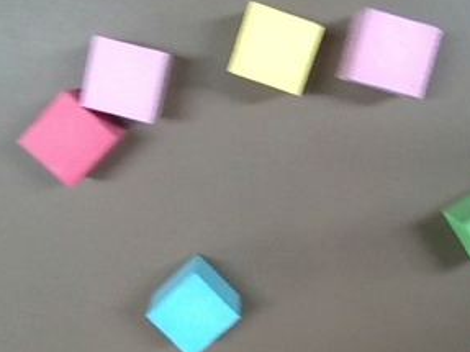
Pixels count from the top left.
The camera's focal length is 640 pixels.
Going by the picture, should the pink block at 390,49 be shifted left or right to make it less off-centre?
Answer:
Left
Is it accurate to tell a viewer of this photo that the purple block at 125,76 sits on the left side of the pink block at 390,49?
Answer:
Yes
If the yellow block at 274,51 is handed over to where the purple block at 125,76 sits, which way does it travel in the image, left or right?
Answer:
Left
